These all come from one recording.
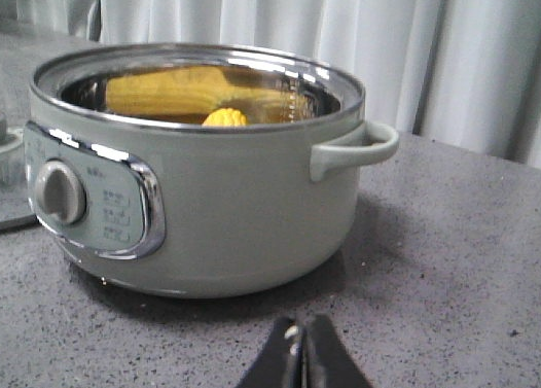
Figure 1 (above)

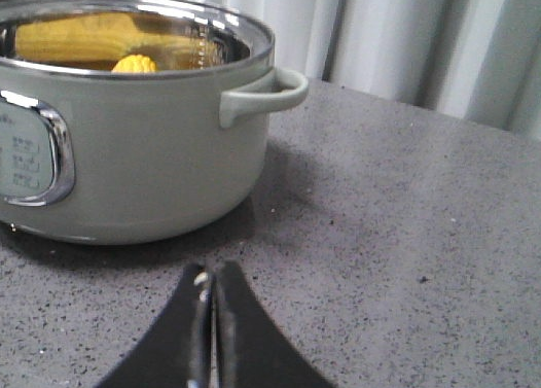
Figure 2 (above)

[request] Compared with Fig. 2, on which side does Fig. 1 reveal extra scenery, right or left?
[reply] left
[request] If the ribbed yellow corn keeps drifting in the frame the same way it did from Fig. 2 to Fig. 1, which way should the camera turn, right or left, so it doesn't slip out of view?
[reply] right
